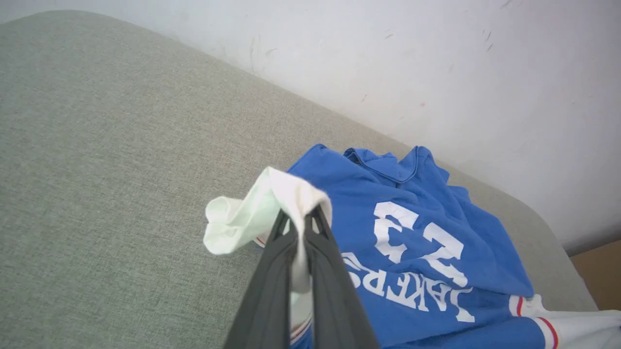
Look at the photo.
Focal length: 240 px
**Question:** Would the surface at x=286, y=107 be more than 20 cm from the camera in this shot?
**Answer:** Yes

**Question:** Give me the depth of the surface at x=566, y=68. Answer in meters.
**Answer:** 0.448 m

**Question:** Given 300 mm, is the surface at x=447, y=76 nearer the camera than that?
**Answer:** No

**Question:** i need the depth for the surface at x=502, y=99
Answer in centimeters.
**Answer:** 51.0 cm

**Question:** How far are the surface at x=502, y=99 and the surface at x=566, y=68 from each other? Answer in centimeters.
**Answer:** 12.1 cm

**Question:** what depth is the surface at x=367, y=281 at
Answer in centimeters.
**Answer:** 21.2 cm

